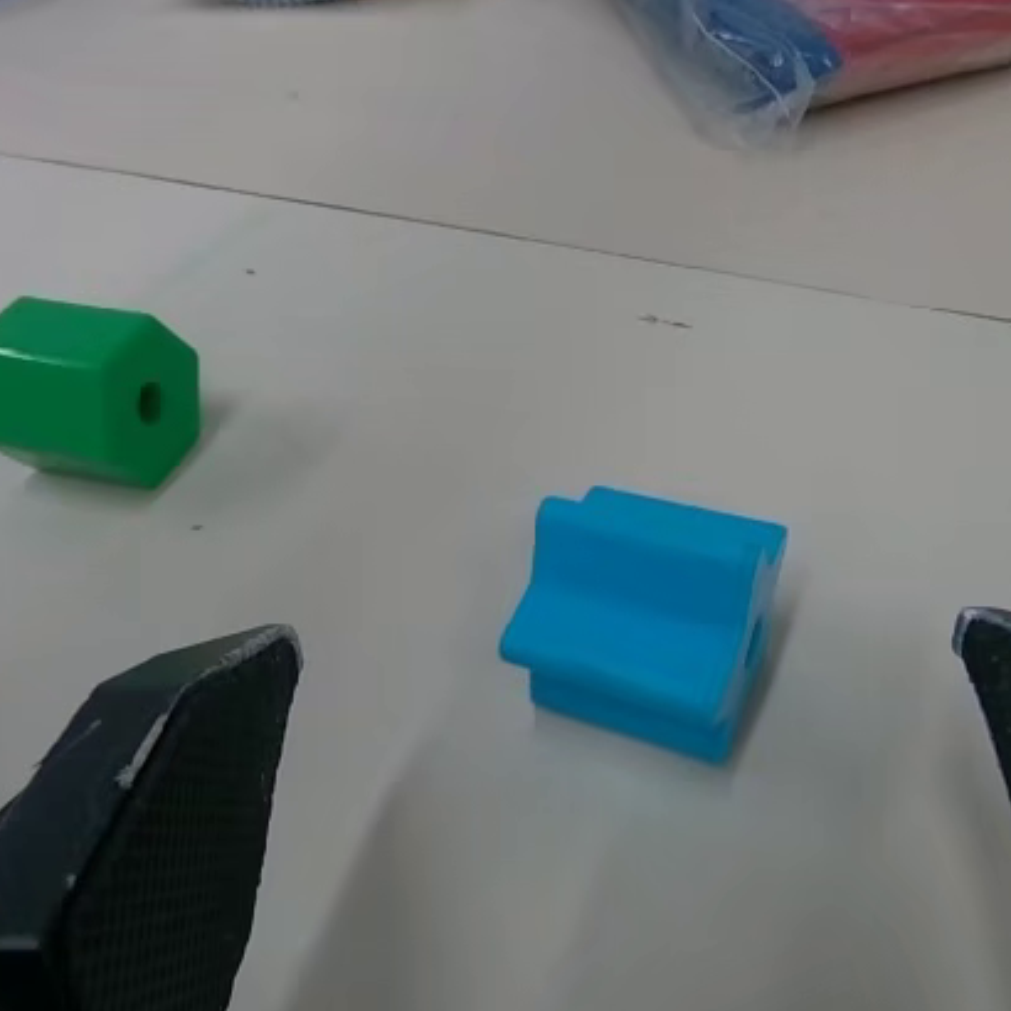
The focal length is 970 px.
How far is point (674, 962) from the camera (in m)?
0.111
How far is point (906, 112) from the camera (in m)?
0.270
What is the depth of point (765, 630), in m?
0.137
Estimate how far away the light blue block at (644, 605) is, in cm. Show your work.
Real size: about 3.2 cm
Edge pixels: (609, 726), (674, 503)
Apparent size = sqrt((674 - 609)^2 + (726 - 503)^2) = 232 px
Depth = focal length * real size / apparent size = 970 * 3.2 / 232 = 13.4 cm
